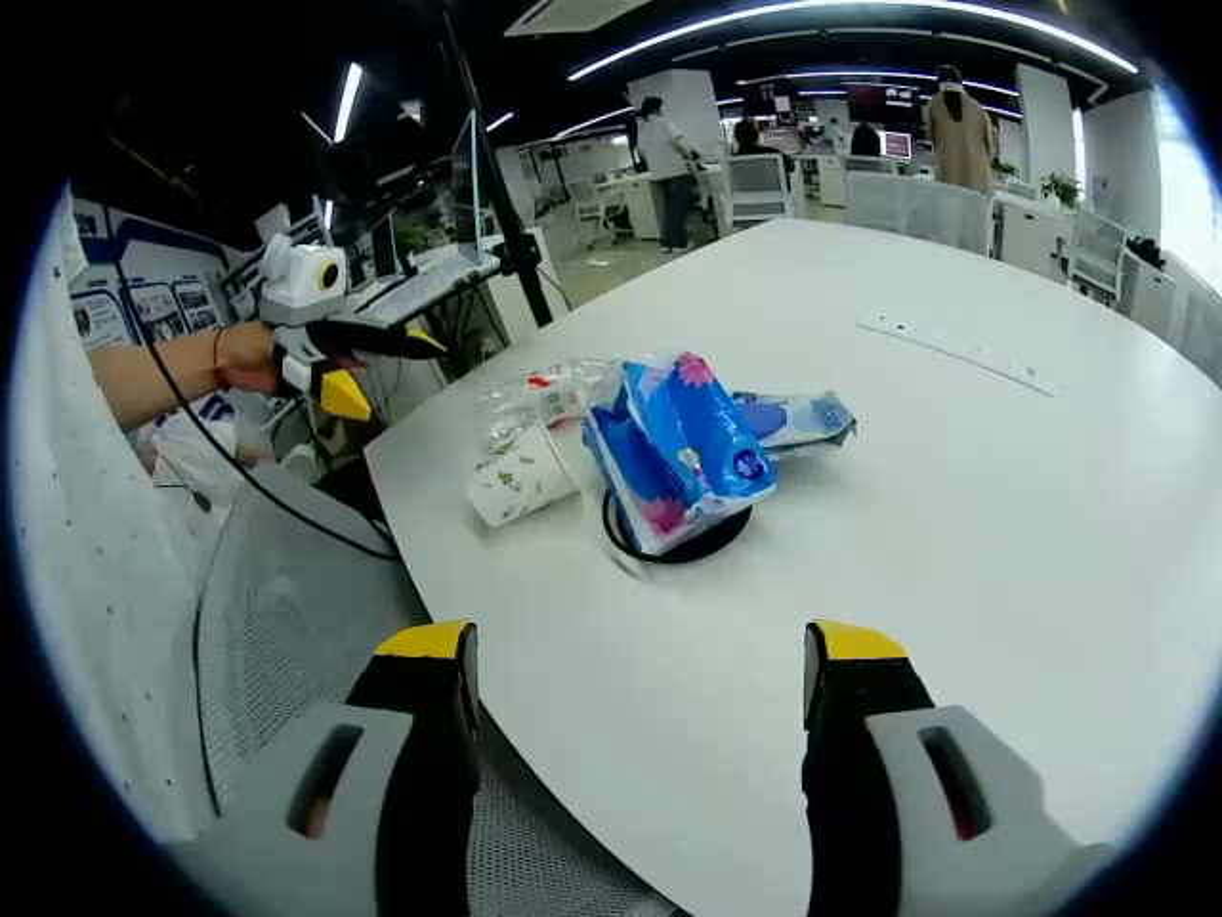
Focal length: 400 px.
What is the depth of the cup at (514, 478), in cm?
31.7
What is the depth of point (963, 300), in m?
0.46
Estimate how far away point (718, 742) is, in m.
0.17
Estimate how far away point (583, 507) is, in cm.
33.3
